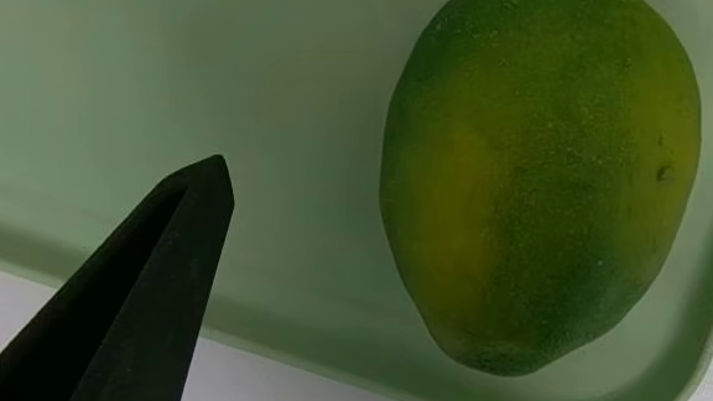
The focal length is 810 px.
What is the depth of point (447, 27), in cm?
15.1
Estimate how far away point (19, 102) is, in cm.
20.3
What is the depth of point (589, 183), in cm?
14.1
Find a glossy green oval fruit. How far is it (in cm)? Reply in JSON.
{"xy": [540, 166], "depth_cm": 13.9}
